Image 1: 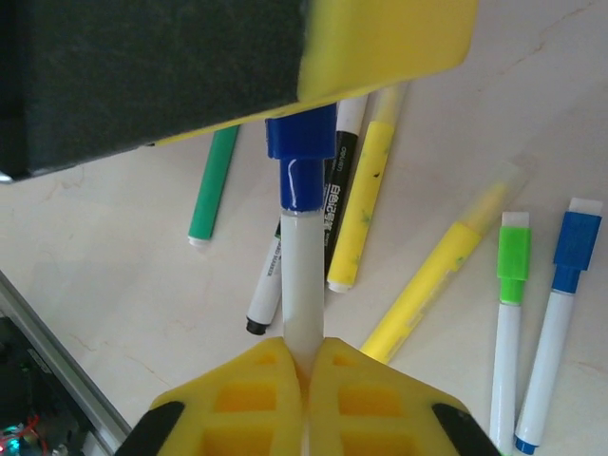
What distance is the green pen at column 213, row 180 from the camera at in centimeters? 27.0
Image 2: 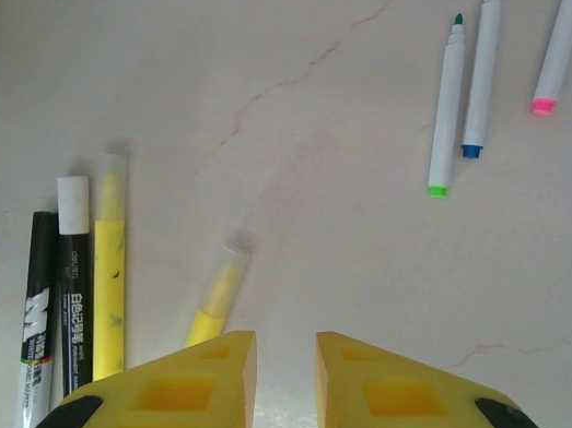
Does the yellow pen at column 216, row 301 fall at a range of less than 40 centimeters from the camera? yes
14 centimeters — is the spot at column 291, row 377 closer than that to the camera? no
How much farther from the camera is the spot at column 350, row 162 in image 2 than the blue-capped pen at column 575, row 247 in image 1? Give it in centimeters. 5.8
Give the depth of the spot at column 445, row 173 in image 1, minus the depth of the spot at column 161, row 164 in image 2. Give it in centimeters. -3.2
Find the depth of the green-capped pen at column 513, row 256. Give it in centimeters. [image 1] 16.9
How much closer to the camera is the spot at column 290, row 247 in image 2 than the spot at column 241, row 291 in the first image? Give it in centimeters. 3.8
